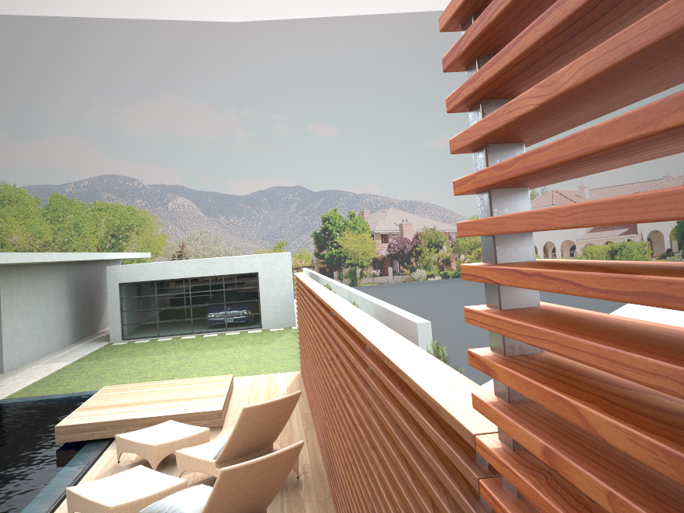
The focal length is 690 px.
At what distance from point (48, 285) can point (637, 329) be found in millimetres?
24720

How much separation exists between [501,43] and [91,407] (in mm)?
9253

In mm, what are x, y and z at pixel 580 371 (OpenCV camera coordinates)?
(377, 181, 1103)

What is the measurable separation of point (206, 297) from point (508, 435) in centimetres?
2514

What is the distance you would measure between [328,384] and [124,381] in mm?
12099

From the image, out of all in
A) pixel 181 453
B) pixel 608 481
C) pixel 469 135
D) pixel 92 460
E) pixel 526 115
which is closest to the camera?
pixel 608 481

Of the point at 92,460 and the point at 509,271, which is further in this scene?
the point at 92,460

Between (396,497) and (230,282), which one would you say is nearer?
(396,497)

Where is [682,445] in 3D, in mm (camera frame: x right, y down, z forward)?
(341, 189, 706)

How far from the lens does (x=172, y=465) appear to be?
7355mm

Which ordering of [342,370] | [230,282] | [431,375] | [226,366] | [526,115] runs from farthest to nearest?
[230,282] > [226,366] > [342,370] > [431,375] > [526,115]

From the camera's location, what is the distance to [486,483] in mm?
1383

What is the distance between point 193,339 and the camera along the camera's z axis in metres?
24.2

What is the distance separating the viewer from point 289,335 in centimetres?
2333

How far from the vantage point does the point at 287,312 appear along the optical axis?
2601 centimetres

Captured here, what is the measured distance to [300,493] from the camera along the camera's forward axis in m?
6.24

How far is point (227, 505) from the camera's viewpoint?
4628 millimetres

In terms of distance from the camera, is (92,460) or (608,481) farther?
(92,460)

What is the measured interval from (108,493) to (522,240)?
5404 millimetres

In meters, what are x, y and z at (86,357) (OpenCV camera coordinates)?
(-7.91, 3.11, 21.52)

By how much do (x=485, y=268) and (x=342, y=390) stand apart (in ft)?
11.0

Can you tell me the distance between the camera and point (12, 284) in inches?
793

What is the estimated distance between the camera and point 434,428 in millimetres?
1804
